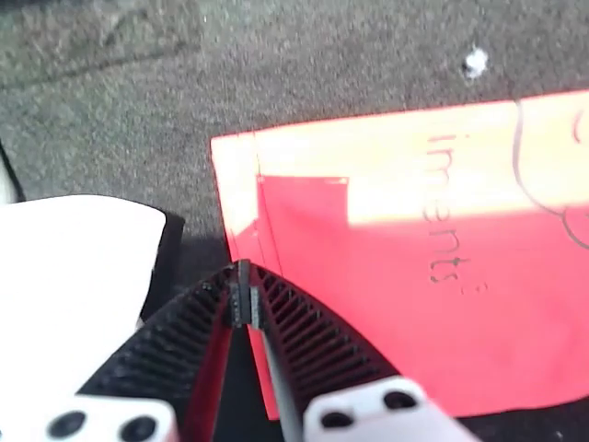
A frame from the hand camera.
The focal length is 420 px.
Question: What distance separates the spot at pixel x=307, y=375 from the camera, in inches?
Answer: About 3.4in

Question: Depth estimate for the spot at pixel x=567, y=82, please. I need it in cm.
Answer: About 15.9cm

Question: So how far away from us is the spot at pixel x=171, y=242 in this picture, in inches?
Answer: About 7.1in

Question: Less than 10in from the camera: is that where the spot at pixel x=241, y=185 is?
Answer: Yes

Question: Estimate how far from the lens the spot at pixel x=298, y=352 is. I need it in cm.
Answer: About 9.3cm

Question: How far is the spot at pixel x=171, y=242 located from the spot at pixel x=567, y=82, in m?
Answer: About 0.169m

